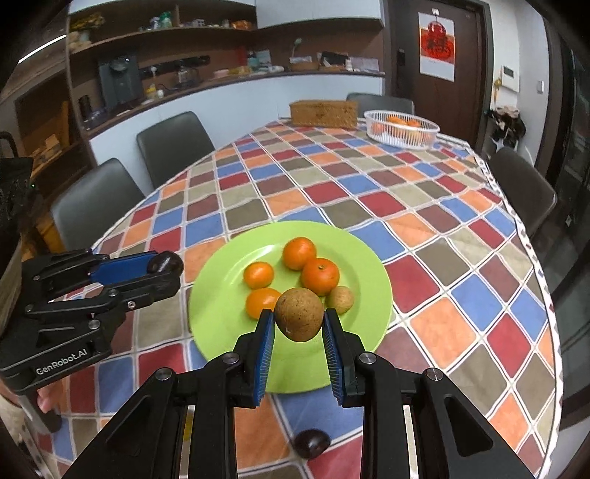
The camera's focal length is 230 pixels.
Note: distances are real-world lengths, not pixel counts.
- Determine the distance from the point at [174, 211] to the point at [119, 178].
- 53 centimetres.
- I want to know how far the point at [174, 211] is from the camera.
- 42 centimetres.
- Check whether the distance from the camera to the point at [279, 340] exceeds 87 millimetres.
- Yes.
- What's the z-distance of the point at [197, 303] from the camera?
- 23 centimetres.
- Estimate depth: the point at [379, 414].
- 5 centimetres.
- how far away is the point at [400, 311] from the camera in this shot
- 23 centimetres.
